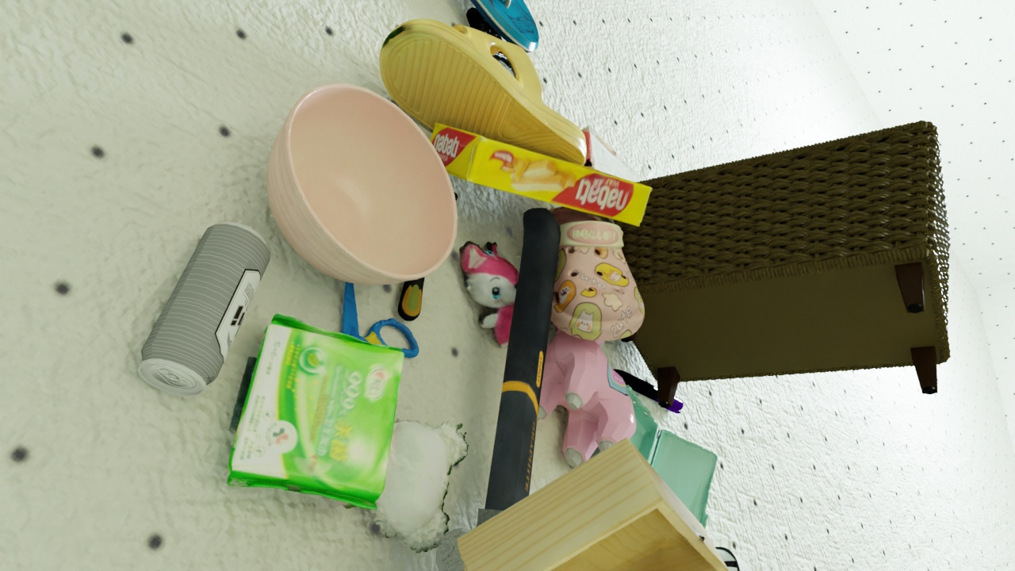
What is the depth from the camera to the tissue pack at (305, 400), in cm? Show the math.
Edge pixels: (332, 331), (304, 493)
Actual size parallel to the image plane ≈ 10.5 cm
Apparent size = √((332 - 304)² + (493 - 331)²) = 164 px
Focal length ≈ 730 px
Depth = focal length × actual size / apparent size = 730 × 10.5 / 164 = 46.7 cm
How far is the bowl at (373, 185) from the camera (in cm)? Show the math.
Edge pixels: (359, 87), (359, 284)
Actual size parallel to the image plane ≈ 14.6 cm
Apparent size = 284 - 87 = 197 px
Depth = focal length × actual size / apparent size = 730 × 14.6 / 197 = 54.1 cm
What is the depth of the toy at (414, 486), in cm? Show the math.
Edge pixels: (446, 423), (415, 552)
Actual size parallel to the image plane ≈ 9.3 cm
Apparent size = √((446 - 415)² + (552 - 423)²) = 133 px
Depth = focal length × actual size / apparent size = 730 × 9.3 / 133 = 51.0 cm
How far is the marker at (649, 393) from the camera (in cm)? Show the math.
Edge pixels: (614, 370), (682, 409)
Actual size parallel to the image plane ≈ 8.7 cm
Apparent size = √((682 - 614)² + (409 - 370)²) = 78 px
Depth = focal length × actual size / apparent size = 730 × 8.7 / 78 = 81.4 cm
